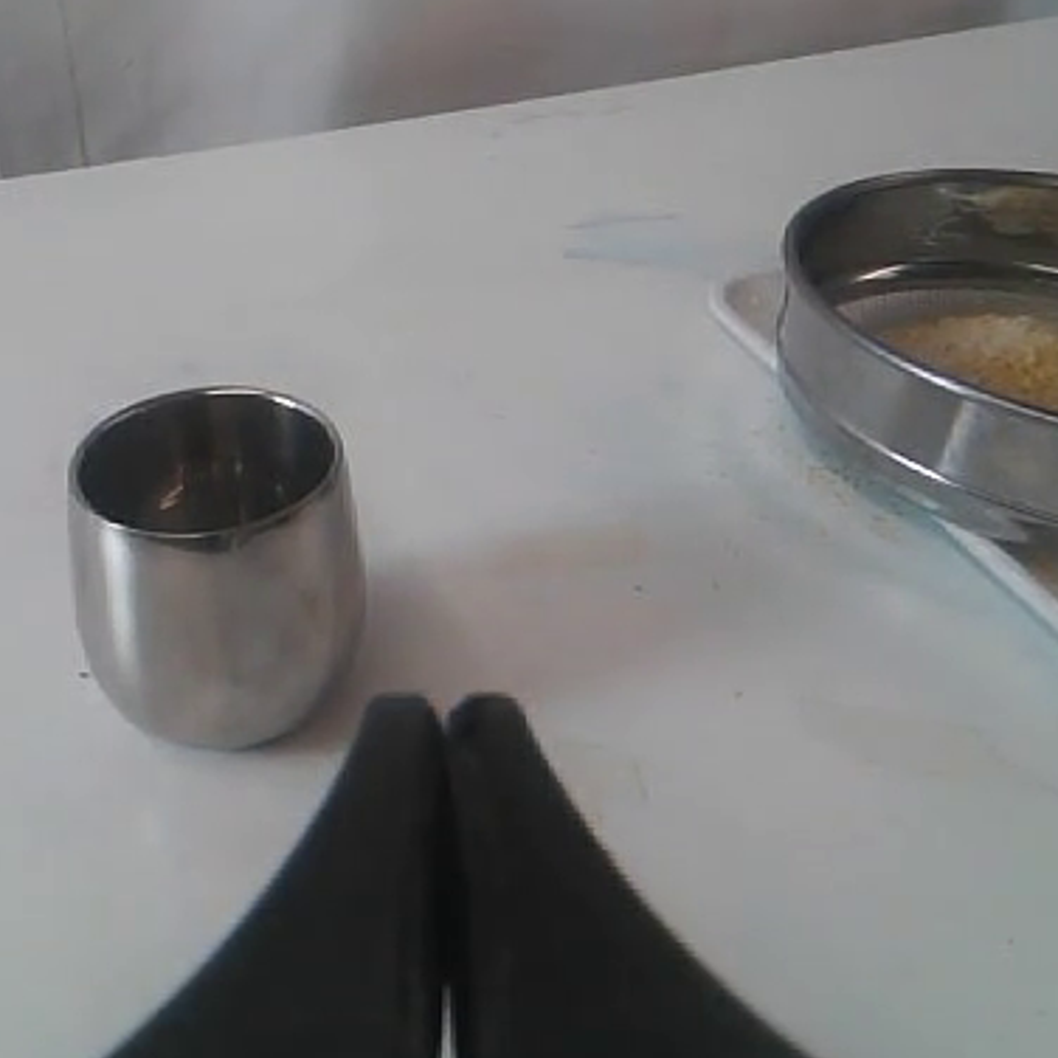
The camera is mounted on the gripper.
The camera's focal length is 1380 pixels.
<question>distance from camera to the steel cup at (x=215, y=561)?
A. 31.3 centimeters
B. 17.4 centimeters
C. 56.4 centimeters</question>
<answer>A. 31.3 centimeters</answer>
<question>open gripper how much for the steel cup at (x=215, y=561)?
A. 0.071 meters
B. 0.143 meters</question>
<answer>A. 0.071 meters</answer>
